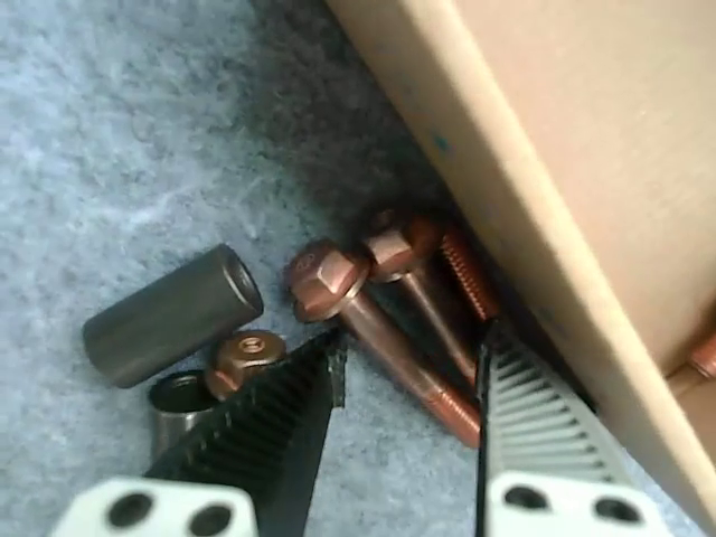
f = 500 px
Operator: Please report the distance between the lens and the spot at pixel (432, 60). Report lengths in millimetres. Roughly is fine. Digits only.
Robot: 62
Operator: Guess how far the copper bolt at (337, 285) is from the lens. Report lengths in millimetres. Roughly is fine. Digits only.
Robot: 111
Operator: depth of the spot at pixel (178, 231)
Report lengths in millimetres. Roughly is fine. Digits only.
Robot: 112
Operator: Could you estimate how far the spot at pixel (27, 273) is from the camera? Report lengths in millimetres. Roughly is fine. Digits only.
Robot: 110
